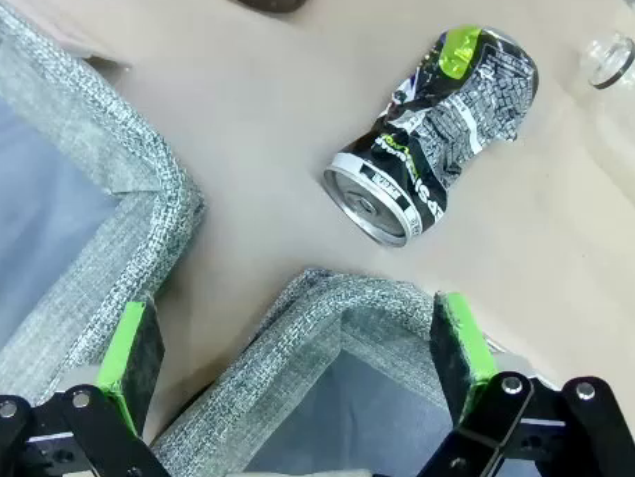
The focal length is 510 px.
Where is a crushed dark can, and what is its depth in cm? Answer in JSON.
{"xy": [468, 95], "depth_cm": 25.2}
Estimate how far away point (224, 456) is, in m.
0.23
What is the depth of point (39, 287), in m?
0.23
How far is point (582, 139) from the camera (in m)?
0.30
